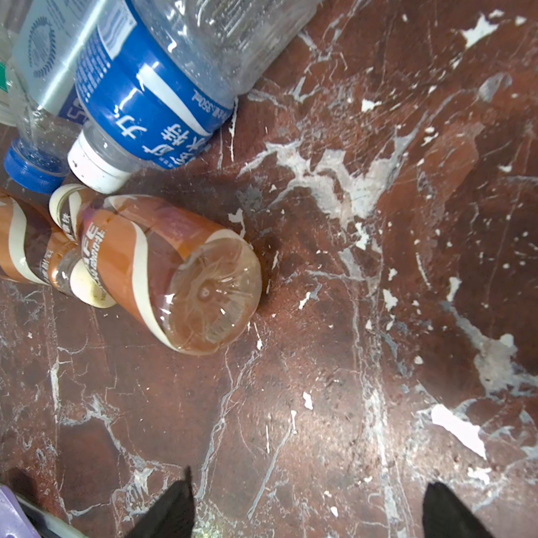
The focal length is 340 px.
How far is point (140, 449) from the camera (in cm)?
24.5
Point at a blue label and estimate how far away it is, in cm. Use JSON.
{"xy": [140, 97], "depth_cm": 15.1}
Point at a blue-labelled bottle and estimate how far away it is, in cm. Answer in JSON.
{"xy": [170, 59], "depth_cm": 14.5}
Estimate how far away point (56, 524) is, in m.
0.30
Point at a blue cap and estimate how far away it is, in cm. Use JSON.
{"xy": [33, 168], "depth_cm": 22.4}
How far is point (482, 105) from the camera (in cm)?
14.1
